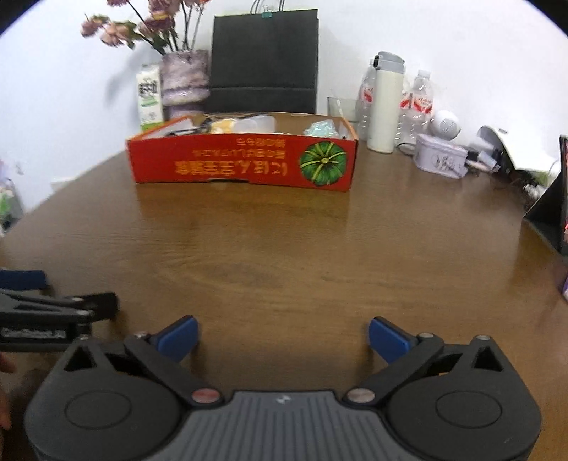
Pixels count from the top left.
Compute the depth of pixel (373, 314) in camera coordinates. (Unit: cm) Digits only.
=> 16.9
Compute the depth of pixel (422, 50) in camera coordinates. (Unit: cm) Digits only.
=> 44.4
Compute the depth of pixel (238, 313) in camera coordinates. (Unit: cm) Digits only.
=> 16.7
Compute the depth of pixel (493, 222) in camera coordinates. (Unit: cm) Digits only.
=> 29.6
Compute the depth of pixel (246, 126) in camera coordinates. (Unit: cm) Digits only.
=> 39.2
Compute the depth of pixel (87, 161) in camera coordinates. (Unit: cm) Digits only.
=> 77.9
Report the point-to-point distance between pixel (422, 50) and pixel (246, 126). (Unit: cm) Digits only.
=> 51.1
